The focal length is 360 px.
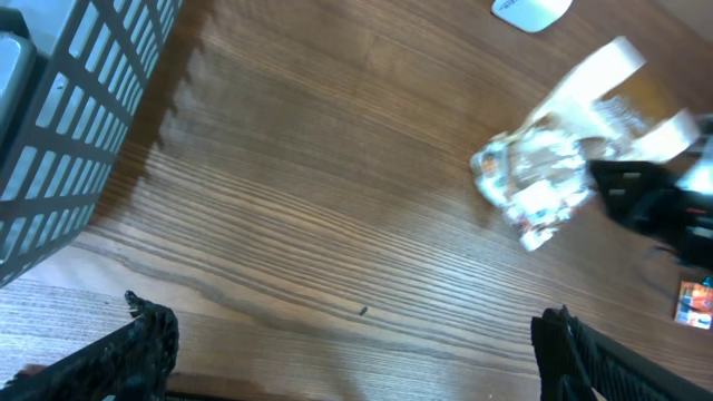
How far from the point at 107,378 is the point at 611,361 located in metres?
0.097

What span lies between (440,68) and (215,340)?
428 mm

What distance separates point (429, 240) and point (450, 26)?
287 millimetres

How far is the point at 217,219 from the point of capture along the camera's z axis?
0.389 meters

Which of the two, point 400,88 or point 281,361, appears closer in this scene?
point 281,361

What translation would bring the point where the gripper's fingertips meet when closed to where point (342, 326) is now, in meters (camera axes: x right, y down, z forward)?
(-0.018, 0.118, 0.342)

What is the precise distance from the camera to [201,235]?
0.383 m

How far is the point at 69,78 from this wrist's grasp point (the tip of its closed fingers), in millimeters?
213

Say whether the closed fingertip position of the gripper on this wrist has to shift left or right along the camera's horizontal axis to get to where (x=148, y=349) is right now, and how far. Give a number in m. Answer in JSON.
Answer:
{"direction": "left", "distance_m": 0.048}

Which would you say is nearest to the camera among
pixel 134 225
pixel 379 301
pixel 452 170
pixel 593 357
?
pixel 593 357

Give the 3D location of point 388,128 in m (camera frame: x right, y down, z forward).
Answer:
(0.038, -0.091, 0.453)

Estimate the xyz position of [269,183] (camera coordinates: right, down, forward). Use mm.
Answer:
(-100, -20, 406)

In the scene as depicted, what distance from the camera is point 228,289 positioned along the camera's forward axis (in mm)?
393

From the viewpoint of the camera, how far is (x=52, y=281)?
1.117ft

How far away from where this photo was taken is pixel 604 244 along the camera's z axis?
581mm

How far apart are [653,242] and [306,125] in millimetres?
628

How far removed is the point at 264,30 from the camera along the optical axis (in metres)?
0.401

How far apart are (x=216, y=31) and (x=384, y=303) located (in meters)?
0.368

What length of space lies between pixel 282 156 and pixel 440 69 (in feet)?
0.788

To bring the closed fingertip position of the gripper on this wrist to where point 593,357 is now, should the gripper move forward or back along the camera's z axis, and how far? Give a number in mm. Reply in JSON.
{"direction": "back", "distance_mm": 23}

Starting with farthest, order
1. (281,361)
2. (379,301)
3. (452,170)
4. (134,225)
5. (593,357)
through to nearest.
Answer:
(452,170) > (379,301) > (281,361) > (134,225) > (593,357)

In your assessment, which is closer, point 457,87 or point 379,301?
point 379,301

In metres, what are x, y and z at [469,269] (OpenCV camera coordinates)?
(0.153, 0.093, 0.496)

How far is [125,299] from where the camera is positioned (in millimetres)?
361

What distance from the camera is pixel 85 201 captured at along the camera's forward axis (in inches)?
12.13

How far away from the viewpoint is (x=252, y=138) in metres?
0.399

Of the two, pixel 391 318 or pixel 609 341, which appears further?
pixel 391 318
